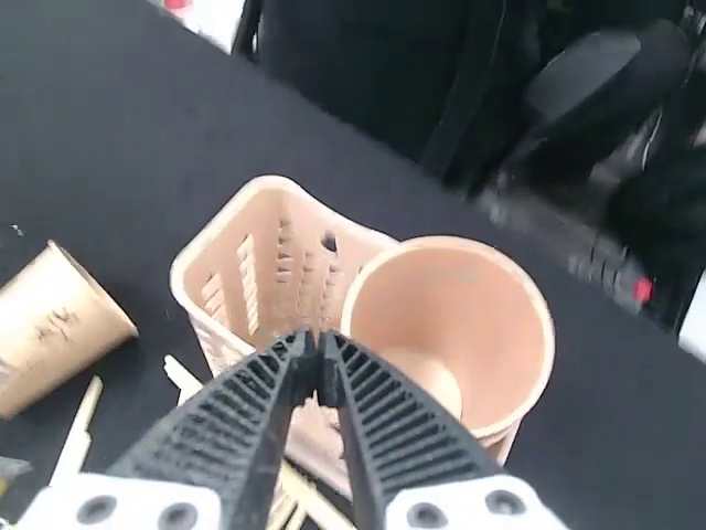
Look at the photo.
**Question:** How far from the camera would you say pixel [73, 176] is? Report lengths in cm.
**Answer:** 40.5 cm.

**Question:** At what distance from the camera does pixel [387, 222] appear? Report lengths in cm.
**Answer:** 41.5 cm.

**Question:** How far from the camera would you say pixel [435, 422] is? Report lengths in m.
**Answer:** 0.095 m.

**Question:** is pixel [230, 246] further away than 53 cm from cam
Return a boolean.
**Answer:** False

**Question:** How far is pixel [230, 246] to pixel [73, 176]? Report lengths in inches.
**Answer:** 8.8 in.

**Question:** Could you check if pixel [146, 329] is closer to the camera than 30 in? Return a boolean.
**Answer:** True

